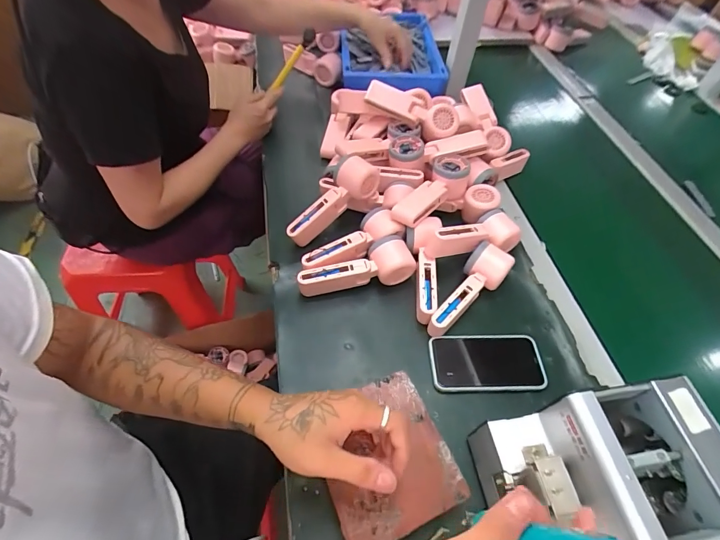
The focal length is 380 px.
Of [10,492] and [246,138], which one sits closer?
[10,492]

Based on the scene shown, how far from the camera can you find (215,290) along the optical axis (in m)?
1.376

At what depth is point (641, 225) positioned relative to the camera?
1.096 metres

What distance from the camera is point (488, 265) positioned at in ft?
1.785

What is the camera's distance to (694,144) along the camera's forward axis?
969 millimetres

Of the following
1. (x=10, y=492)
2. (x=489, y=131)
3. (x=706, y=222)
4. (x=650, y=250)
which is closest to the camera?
(x=10, y=492)

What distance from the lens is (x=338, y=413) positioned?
0.343m

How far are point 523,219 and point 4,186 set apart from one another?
171.3 centimetres

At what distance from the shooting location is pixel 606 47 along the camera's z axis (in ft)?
3.348

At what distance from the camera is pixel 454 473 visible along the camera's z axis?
0.398 m

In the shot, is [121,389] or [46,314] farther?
[121,389]

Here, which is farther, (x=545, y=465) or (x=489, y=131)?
(x=489, y=131)

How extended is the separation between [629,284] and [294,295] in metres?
1.129

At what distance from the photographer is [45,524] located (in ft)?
0.869

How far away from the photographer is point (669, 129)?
3.337ft

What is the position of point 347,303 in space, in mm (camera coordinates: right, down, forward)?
(-19, 49, 559)

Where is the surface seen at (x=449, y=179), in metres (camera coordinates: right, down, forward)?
(0.141, -0.142, 0.600)

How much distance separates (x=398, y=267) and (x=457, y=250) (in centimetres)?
9.2

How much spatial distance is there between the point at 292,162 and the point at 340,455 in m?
0.618

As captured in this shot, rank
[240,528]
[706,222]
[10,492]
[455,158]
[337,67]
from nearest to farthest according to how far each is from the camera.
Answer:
[10,492]
[240,528]
[455,158]
[337,67]
[706,222]

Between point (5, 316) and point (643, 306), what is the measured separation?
145.4cm

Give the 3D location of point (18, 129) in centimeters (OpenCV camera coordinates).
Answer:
(-119.1, -49.0, 133.3)

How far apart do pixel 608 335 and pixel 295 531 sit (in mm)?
1296
